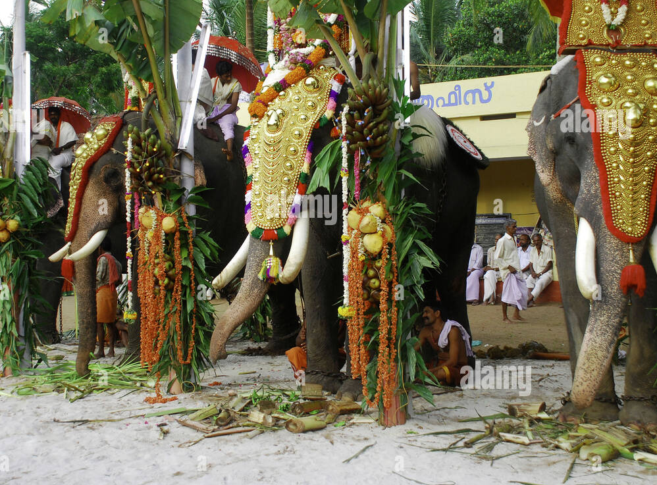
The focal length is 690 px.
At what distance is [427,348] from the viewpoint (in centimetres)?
632

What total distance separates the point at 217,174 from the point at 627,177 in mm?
4008

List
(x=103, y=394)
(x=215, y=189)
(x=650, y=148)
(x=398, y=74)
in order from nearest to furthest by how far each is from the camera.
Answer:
(x=650, y=148) < (x=398, y=74) < (x=103, y=394) < (x=215, y=189)

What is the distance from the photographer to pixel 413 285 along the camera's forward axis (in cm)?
449

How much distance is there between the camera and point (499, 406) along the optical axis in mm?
4946

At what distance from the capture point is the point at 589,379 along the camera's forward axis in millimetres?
3607

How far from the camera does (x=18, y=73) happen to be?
6786 millimetres

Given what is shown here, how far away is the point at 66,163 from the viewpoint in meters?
8.70

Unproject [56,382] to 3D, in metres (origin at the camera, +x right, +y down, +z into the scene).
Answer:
(-2.36, 1.21, 5.91)

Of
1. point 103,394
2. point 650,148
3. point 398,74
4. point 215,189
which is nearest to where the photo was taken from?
point 650,148

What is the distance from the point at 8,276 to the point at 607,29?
18.4 feet

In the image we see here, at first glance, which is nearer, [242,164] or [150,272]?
[150,272]

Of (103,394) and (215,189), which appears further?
(215,189)

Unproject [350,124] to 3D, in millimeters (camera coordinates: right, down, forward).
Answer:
(138, -748, 4352)

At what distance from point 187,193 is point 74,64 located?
19.3 metres

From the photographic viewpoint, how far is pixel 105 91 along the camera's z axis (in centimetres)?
2140

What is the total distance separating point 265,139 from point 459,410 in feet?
7.75

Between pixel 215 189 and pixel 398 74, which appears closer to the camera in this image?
pixel 398 74

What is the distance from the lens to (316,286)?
16.3ft

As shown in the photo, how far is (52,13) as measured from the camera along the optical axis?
5.56m

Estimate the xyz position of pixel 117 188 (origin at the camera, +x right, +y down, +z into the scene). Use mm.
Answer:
(-1870, -478, 6030)

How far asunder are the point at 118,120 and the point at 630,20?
4227 millimetres

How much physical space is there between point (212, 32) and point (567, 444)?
66.9ft
